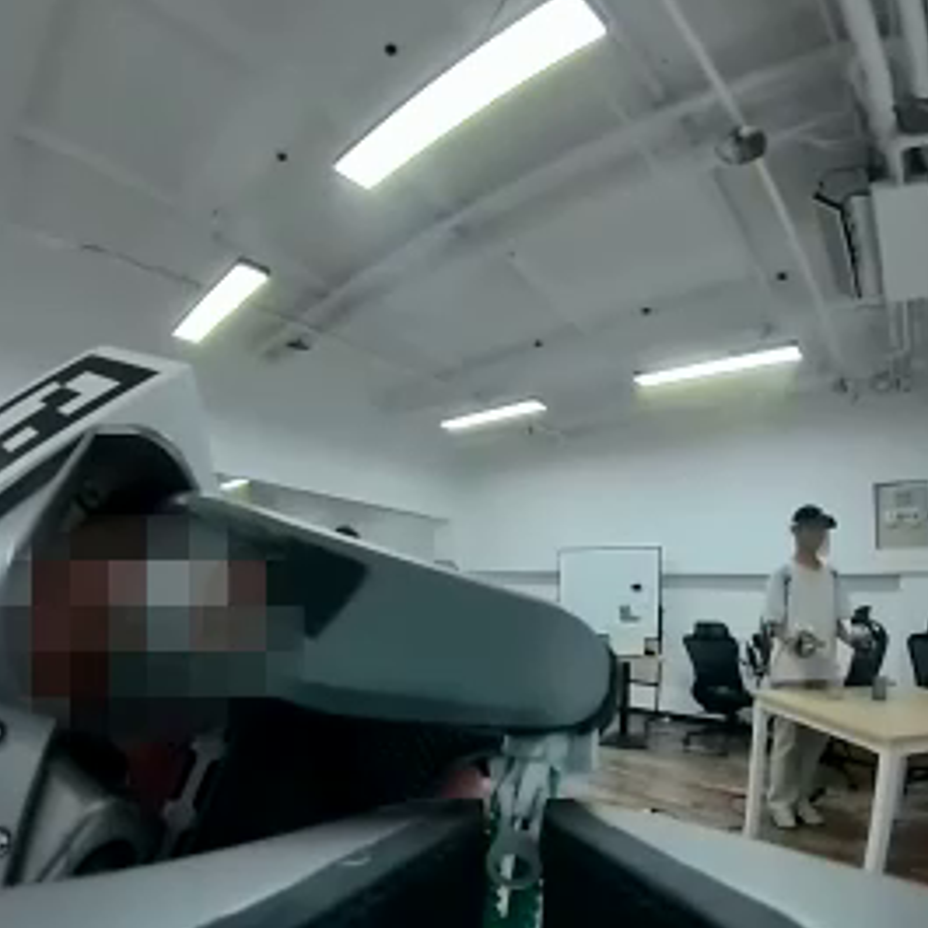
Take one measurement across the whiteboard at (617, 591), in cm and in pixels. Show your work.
True size ~ 111.0 cm
Endpoints: (558, 591), (660, 591)
Size in pixels = 660 - 558 = 102 px
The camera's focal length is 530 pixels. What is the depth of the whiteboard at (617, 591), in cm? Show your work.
Depth = focal length * true size / size in pixels = 530 * 111.0 / 102 = 576.8 cm
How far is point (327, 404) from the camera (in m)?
5.611
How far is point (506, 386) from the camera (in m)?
5.470
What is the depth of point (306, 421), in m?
5.449
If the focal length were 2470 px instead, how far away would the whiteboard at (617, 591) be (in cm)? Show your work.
Depth = focal length * true size / size in pixels = 2470 * 111.0 / 102 = 2687.9 cm
